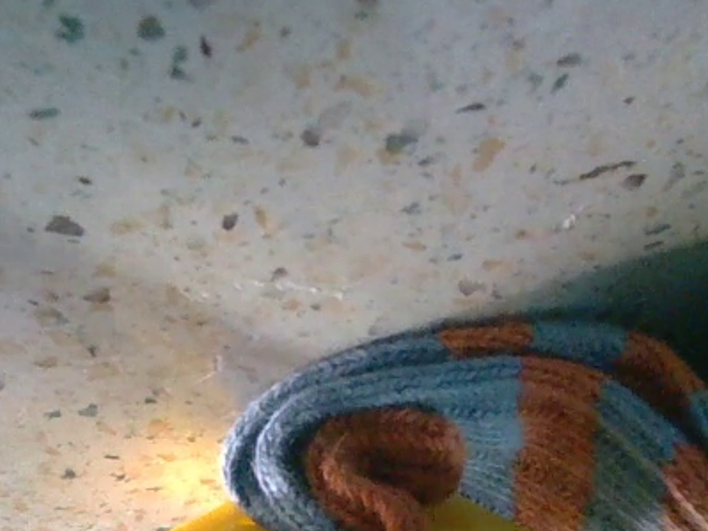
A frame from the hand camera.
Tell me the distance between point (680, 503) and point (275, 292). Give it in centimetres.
about 5.5 cm
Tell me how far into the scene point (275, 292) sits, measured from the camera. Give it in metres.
about 0.069 m
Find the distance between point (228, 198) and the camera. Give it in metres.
about 0.059 m
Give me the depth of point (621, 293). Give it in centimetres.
about 8.1 cm
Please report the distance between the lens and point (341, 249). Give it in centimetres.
about 6.6 cm
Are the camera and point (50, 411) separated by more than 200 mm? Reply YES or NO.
NO
